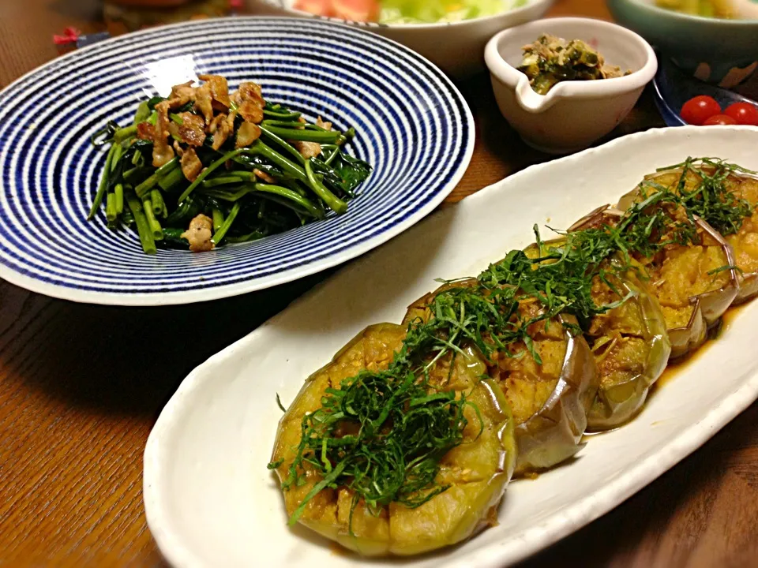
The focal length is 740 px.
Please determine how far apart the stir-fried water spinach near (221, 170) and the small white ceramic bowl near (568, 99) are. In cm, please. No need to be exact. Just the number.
18
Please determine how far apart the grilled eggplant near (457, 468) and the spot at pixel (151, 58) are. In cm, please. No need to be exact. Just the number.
29
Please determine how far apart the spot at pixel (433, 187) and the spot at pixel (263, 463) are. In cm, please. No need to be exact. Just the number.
13
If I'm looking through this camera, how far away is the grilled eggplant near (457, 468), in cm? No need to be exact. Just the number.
25
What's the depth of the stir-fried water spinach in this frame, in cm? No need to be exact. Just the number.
36
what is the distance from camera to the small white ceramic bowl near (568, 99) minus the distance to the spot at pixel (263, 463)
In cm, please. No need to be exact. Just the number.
11
